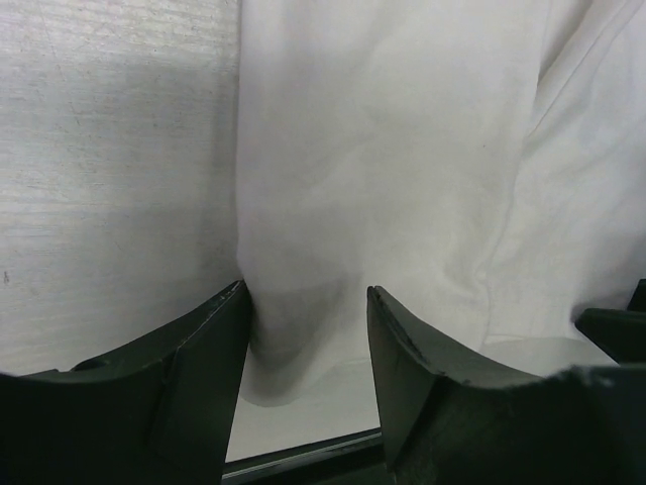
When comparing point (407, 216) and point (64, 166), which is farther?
point (407, 216)

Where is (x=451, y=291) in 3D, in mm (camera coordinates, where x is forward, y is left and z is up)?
(179, -59, -20)

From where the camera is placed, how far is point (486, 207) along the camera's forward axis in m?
0.169

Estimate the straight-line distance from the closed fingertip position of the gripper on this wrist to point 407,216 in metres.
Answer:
0.051

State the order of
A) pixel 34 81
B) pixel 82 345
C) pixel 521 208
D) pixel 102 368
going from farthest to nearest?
pixel 521 208
pixel 82 345
pixel 34 81
pixel 102 368

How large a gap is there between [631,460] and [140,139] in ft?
0.414

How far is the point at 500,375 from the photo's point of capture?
66 millimetres

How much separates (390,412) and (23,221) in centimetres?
11.6

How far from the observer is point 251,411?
0.569ft

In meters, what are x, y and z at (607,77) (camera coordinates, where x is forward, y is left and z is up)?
(0.169, -0.123, 0.073)

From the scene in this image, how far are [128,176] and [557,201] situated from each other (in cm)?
18.6

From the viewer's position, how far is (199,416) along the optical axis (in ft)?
0.300

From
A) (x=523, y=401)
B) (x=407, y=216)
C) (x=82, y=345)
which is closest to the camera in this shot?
(x=523, y=401)

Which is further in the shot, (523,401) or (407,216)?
(407,216)

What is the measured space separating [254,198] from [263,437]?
11.4 cm

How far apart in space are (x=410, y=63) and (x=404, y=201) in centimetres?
5.0

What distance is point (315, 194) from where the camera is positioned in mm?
141

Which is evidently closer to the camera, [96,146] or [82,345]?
[96,146]

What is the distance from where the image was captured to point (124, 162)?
118 millimetres

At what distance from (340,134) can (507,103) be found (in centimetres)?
7.1

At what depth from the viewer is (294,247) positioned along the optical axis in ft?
0.476

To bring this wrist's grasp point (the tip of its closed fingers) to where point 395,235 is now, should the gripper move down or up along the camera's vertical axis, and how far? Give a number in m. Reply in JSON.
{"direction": "up", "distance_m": 0.022}

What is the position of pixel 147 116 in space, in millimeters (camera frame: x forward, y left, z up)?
(116, 51, 38)

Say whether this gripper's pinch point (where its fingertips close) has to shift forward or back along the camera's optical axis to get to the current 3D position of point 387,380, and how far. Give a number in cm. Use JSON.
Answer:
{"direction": "back", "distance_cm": 4.6}

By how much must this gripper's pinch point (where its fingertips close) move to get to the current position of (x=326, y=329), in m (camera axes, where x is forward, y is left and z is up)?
(0.013, -0.007, -0.017)

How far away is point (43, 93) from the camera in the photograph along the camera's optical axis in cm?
10.5

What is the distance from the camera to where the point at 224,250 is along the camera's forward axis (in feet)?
0.459
